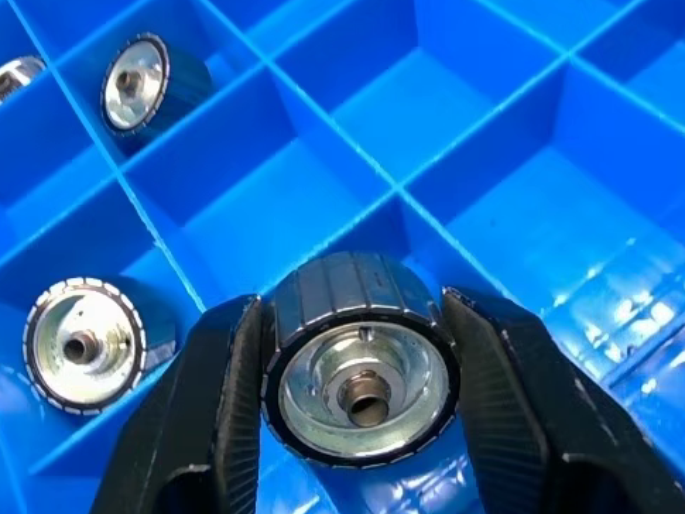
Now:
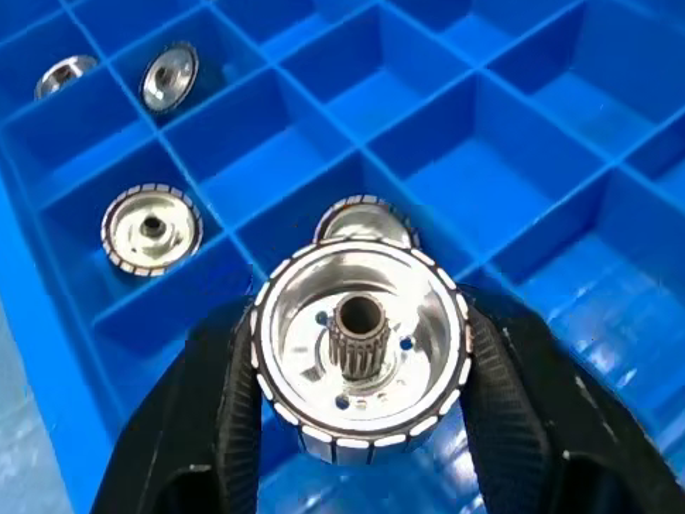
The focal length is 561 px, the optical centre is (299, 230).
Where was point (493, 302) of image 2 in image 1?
on the gripper
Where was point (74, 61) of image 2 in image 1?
[17, 65]
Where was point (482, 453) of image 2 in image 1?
on the gripper
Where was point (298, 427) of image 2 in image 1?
on the gripper
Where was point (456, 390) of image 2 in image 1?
on the gripper
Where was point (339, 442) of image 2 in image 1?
moved
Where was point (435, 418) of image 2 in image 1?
on the gripper
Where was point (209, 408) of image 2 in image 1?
on the gripper
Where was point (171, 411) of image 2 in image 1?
on the gripper
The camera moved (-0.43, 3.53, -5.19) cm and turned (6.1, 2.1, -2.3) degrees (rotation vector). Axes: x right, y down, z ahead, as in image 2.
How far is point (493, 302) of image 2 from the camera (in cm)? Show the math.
Same point in image 1: it moves with the camera, so can't triangulate
Depth ≈ 9.2 cm
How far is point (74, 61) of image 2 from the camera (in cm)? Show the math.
Same point in image 1: (17, 65)
Lens distortion: small
Corrected for the turn = (17, 65) rotated by (-6.1, -2.1, 2.3) degrees = (4, 114)
Parallax in x = 4 - 74 = -70 px
Pixels from centre = 4 - 299 = -295 px
Depth = (focal length × move right - pixels from centre × move ahead) / parallax = (561 × (-0.43) - (-295) × (-5.19)) / (-70) = (-241.23 - 1531.05) / (-70) = -1772.28 / (-70) = 25.3 cm
